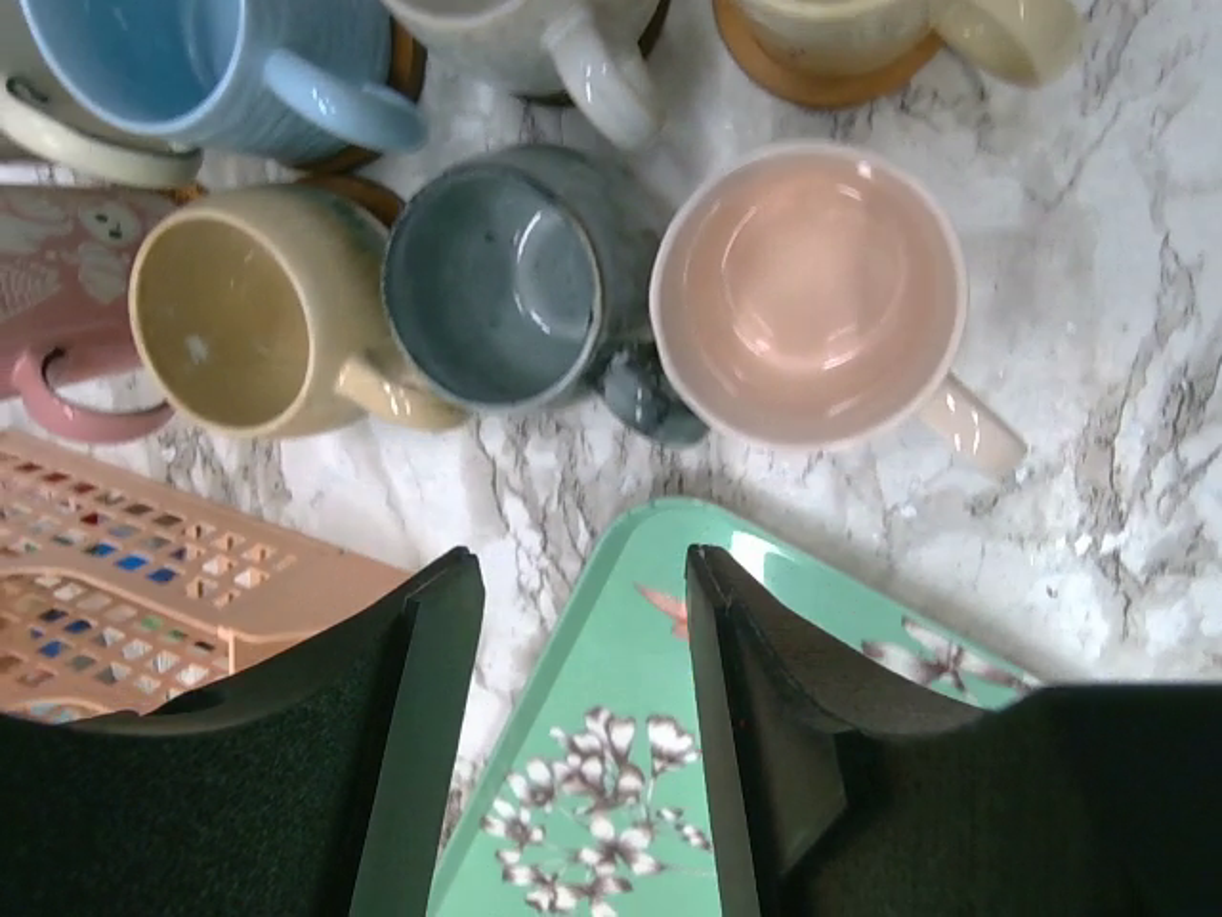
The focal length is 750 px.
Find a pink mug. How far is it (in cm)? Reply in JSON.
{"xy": [810, 297], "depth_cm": 28.9}
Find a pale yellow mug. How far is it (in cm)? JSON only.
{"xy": [245, 316], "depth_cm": 32.8}
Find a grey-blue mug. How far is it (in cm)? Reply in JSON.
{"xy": [493, 277], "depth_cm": 31.6}
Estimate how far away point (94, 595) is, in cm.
46.4
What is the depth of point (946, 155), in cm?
27.1
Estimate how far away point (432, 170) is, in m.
0.333
